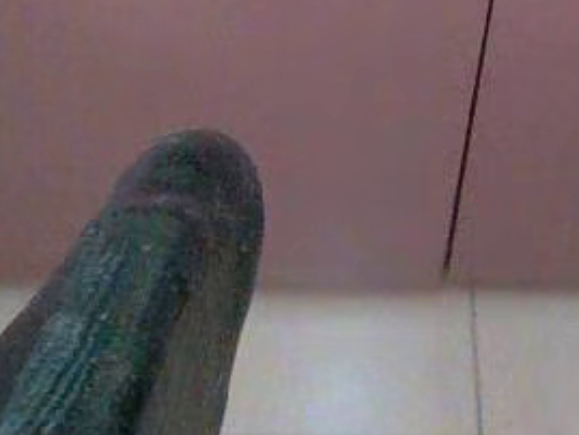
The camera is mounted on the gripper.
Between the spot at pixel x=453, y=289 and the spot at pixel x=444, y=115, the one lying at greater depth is the spot at pixel x=453, y=289.
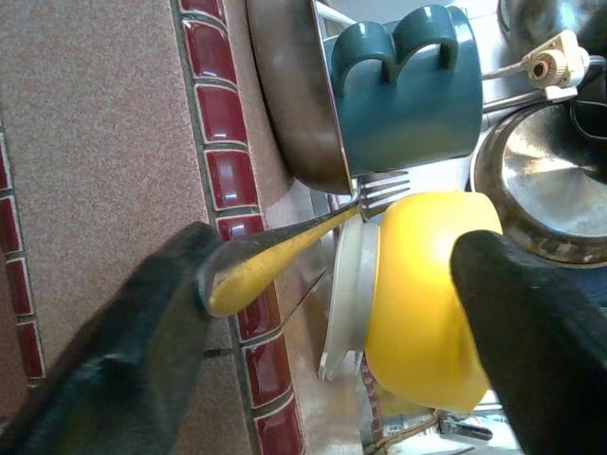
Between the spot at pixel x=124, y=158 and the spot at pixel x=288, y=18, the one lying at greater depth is the spot at pixel x=288, y=18.
